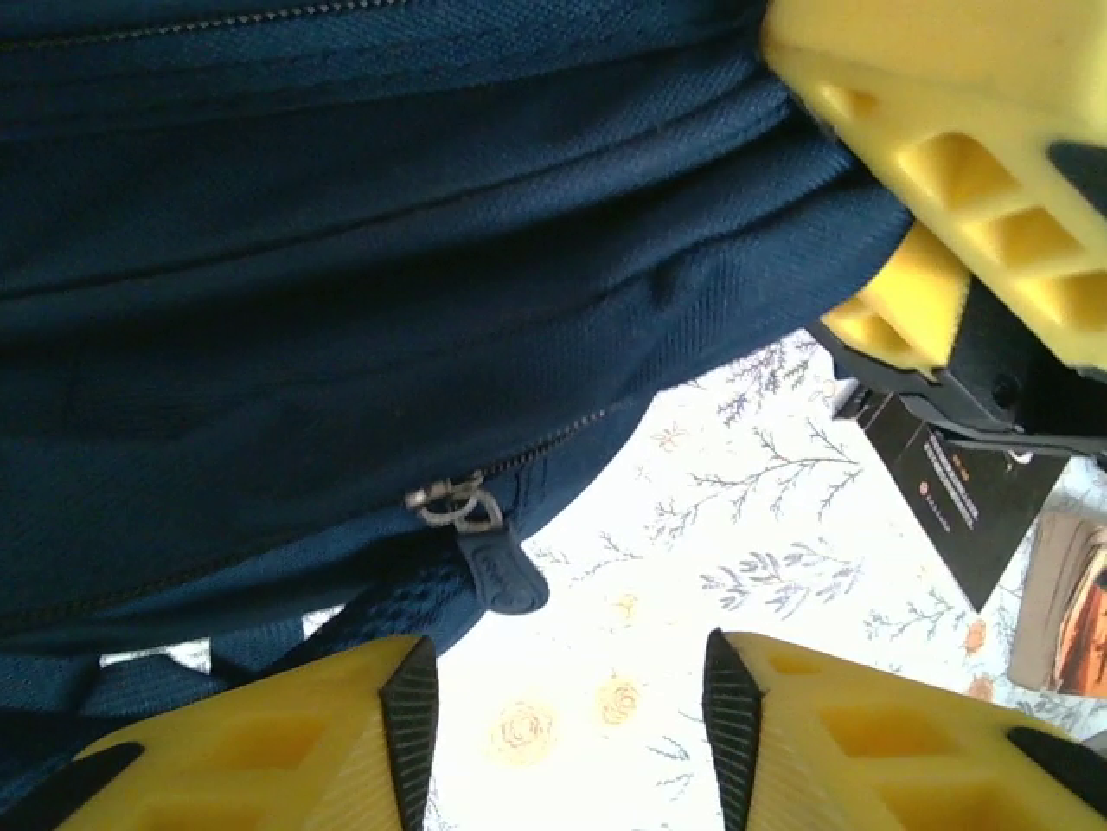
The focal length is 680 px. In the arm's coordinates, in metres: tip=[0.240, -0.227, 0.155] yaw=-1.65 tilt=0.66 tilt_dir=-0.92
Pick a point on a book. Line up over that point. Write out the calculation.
Book: at (1059, 657)
Where the gripper would land: (349, 515)
Offset right in the picture ≈ 0.397 m
Offset up in the picture ≈ -0.120 m
Picture right, in the arm's axes = (cos(yaw), sin(yaw)) = (cos(-1.65), sin(-1.65)) = (-0.079, -0.997)
Picture up, in the arm's axes = (-sin(yaw), cos(yaw)) = (0.997, -0.079)
Move = offset right × picture right + offset up × picture up = 0.397 × (-0.079, -0.997) + (-0.120) × (0.997, -0.079) = (-0.151, -0.386) m
New position = tip + move = (0.240, -0.227) + (-0.151, -0.386) = (0.089, -0.613) m
Length of the move = √((-0.151)² + (-0.386)²) = 0.414 m
Lined up to begin with (within 0.02 m)? 0.414 ≥ 0.02, so no
